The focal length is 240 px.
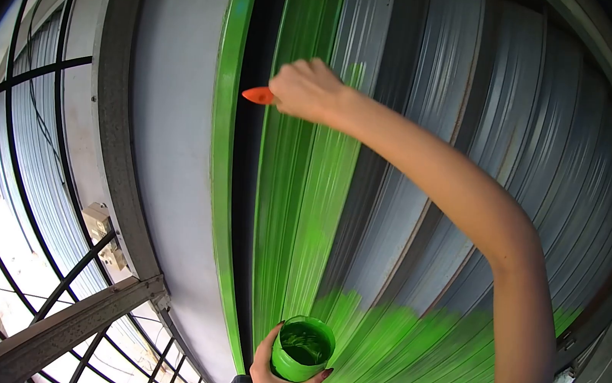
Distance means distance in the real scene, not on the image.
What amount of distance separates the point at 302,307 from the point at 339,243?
10.33 inches

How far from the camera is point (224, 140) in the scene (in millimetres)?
362

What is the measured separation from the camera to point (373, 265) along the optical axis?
524 millimetres

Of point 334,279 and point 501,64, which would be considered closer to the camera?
point 501,64

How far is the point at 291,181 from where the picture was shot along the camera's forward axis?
479mm

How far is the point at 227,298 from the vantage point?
1.823 feet

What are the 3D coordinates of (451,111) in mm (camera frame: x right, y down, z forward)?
(246, -140, 329)

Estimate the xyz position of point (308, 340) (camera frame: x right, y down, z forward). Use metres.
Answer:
(0.003, 0.243, 0.329)

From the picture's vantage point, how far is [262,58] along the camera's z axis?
1.146 feet

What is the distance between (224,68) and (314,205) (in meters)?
0.317

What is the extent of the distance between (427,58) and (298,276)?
0.587 m

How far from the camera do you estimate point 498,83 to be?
0.313 m

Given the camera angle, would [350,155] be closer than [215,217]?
Yes

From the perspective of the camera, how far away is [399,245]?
0.459 meters

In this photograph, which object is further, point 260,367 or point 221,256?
point 221,256

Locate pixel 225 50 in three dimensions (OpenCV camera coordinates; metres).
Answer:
(-0.120, -0.212, 0.294)

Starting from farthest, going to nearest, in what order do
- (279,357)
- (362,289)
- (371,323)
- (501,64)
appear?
1. (371,323)
2. (362,289)
3. (501,64)
4. (279,357)

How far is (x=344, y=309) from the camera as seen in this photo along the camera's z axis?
0.629 metres

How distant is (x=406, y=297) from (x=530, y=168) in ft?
1.592

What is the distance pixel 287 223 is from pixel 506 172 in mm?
497

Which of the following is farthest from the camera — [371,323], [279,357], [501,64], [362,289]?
[371,323]

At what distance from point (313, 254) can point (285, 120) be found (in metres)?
0.301

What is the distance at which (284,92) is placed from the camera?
0.832 feet
